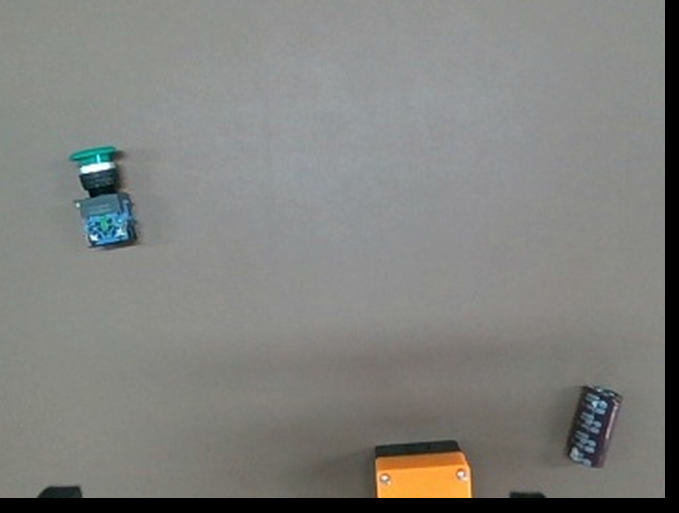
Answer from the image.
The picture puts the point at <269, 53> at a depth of 0.600 metres.
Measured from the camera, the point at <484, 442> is 0.609 metres away.
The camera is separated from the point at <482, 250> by 0.602 metres.
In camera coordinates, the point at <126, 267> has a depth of 0.612 metres.
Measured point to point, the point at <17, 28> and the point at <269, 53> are 0.212 metres apart.
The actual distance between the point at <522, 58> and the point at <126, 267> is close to 0.374 metres.
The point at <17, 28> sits 0.606 metres from the camera.
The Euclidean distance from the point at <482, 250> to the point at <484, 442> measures 0.163 metres.
